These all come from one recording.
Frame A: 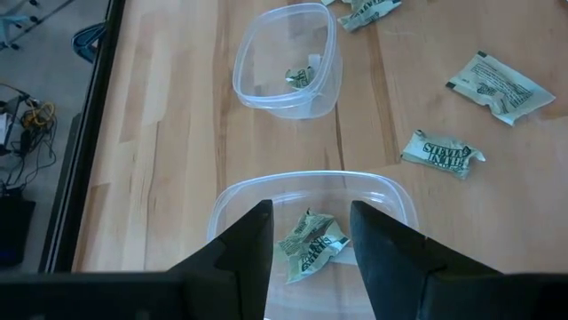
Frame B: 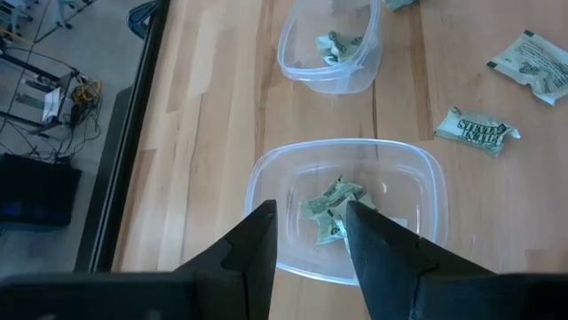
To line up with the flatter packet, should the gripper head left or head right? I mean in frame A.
right
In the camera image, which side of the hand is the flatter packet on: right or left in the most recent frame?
right
